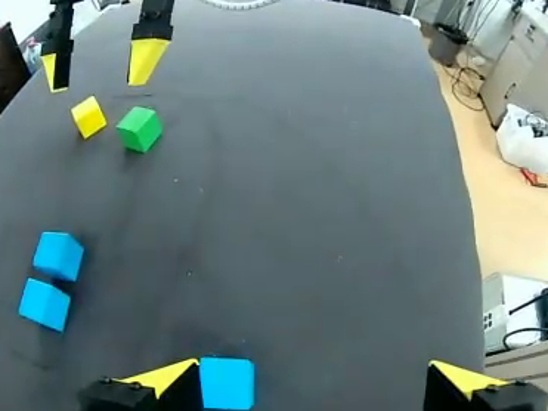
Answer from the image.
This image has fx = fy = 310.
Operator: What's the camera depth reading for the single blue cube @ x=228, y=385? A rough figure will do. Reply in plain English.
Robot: 15 cm from the camera.
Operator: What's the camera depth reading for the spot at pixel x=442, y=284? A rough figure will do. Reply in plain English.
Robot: 22 cm from the camera.
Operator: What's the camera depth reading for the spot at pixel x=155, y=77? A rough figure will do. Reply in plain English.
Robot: 36 cm from the camera.
